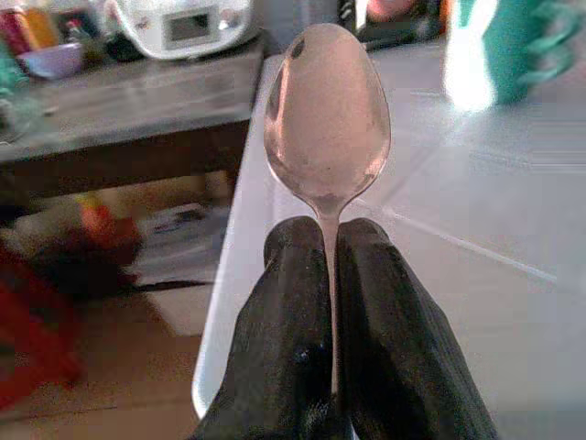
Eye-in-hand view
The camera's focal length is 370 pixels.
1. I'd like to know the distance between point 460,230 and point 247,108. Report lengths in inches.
13.3 in
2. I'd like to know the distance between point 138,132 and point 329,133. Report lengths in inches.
16.9 in
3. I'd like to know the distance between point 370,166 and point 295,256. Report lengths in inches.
2.1 in
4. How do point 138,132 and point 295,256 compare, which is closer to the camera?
point 295,256
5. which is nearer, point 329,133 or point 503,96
point 329,133
